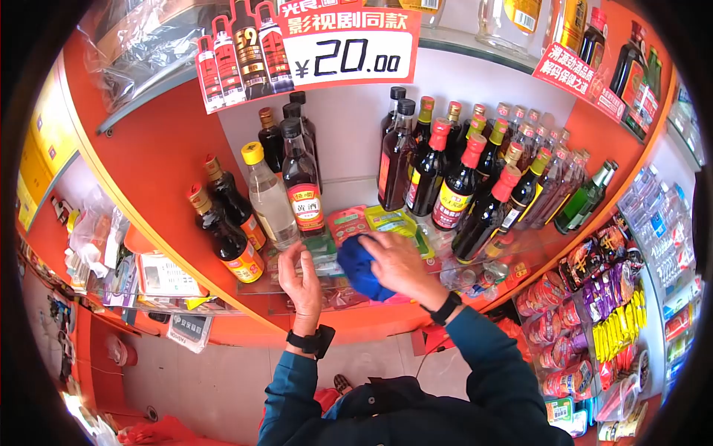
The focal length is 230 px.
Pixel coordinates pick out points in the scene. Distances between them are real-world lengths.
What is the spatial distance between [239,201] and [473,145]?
0.419 meters

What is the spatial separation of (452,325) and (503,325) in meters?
0.976

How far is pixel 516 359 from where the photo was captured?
24.5 cm

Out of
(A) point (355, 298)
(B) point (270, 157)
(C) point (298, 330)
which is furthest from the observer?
(A) point (355, 298)

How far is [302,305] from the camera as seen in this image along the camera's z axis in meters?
0.368

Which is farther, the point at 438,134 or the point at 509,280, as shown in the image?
the point at 509,280

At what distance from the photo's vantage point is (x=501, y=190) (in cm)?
31.6

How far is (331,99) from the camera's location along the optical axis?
0.435m

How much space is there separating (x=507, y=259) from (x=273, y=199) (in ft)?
2.999

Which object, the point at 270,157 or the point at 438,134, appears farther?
the point at 270,157

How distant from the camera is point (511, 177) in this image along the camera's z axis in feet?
0.944

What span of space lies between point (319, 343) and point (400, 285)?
0.200 meters

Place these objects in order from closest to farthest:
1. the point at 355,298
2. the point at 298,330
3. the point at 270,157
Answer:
the point at 298,330
the point at 270,157
the point at 355,298

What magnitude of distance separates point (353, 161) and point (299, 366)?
1.520 ft

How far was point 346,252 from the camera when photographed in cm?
44.7

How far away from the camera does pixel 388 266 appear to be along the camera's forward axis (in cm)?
39.0

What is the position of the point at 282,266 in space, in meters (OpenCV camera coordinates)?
(-0.139, 0.074, 0.368)

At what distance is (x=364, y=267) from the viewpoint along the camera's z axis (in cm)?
43.2

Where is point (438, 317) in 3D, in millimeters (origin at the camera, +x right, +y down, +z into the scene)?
(125, 156, 344)

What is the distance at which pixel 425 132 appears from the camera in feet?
1.493

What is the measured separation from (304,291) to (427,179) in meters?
0.321

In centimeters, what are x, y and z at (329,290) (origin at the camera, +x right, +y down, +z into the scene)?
(-11.6, 22.4, 74.0)

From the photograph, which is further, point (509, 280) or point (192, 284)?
point (509, 280)
